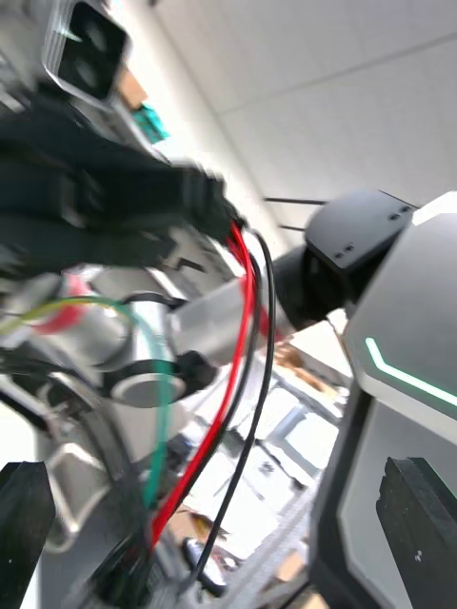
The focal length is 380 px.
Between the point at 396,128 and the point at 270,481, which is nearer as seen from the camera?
the point at 396,128

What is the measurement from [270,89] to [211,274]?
1.488 meters

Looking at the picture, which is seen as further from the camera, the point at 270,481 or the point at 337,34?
the point at 270,481

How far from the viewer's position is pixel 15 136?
14.9 centimetres

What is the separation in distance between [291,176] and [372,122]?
2.947ft

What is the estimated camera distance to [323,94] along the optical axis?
7.268 ft

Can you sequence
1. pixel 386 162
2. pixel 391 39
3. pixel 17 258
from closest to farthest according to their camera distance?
pixel 17 258 < pixel 391 39 < pixel 386 162

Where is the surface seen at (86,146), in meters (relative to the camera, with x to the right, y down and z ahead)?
(-0.064, -0.073, 0.171)

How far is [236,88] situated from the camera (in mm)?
2638

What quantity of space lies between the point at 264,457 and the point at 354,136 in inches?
102.52

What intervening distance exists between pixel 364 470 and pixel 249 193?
3283 millimetres

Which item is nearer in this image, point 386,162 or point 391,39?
point 391,39

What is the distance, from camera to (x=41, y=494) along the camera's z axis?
94 millimetres

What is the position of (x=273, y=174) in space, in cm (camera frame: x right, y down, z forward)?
(40.4, -107.4, 311.3)

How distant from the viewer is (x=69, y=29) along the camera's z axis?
175mm

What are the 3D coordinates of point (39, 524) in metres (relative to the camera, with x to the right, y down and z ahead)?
(-0.047, 0.056, 0.092)

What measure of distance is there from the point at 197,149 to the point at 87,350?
9.240ft

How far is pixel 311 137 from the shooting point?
253.4 centimetres

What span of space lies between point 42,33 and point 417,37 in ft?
6.796

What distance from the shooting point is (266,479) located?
3105 millimetres

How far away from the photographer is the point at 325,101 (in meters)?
2.244

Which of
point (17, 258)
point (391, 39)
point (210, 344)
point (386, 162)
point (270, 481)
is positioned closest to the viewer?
point (17, 258)

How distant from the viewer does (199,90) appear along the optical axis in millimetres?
2866
